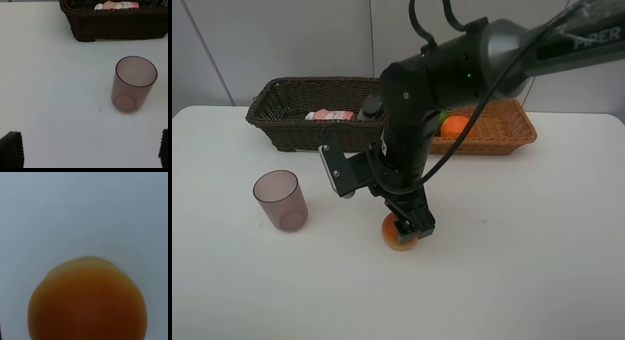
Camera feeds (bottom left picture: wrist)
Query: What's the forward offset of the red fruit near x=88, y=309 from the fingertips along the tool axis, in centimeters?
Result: I'd say 1.2 cm.
